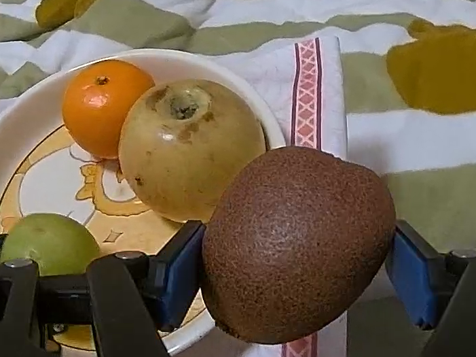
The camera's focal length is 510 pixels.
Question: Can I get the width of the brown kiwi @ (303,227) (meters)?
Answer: Something like 0.043 meters.

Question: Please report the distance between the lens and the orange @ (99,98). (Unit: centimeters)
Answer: Roughly 26.6 centimeters.

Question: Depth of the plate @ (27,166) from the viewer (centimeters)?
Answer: Roughly 29.3 centimeters.

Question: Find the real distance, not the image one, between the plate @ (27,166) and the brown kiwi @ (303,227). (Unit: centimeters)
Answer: 24.5 centimeters

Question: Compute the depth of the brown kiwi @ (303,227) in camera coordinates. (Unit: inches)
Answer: Somewhere near 4.6 inches.

